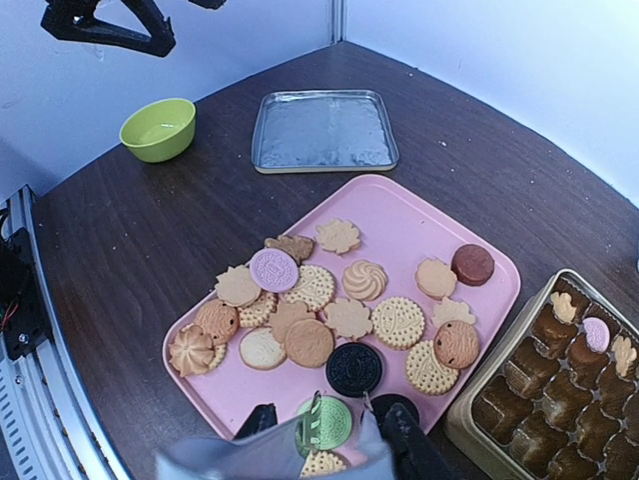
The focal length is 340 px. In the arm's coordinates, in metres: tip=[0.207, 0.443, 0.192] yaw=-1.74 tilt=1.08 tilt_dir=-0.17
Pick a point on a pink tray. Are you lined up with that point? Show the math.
Pink tray: pixel (404, 230)
Going straight down, the gripper lands at: (331, 447)
Gap right in the picture ≈ 0.081 m
Gap up in the picture ≈ 0.211 m
Picture right, in the arm's axes = (cos(yaw), sin(yaw)) = (cos(-1.74), sin(-1.74)) = (-0.168, -0.986)
Picture up, in the arm's axes = (-sin(yaw), cos(yaw)) = (0.986, -0.168)
Move = gap right × picture right + gap up × picture up = 0.081 × (-0.168, -0.986) + 0.211 × (0.986, -0.168) = (0.194, -0.115) m
Target = tip + move = (0.207, 0.443) + (0.194, -0.115) = (0.401, 0.328) m
Distance to move = √(0.194² + (-0.115)²) = 0.226 m
Lined up (within 0.02 m)? 0.226 ≥ 0.02, so no
